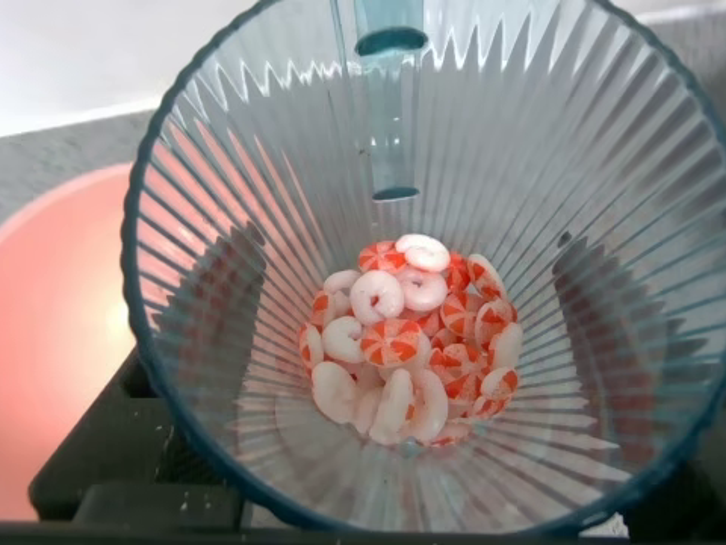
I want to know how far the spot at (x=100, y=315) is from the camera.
0.234 m
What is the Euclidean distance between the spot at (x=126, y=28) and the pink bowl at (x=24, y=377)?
0.194 m
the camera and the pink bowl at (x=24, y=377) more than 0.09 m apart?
yep
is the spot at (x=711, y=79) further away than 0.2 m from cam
yep
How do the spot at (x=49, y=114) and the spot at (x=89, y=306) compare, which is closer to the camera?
the spot at (x=89, y=306)
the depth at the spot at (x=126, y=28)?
0.272 m
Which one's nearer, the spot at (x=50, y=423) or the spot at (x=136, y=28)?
the spot at (x=50, y=423)
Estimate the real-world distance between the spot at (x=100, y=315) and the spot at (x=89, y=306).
0.007 m
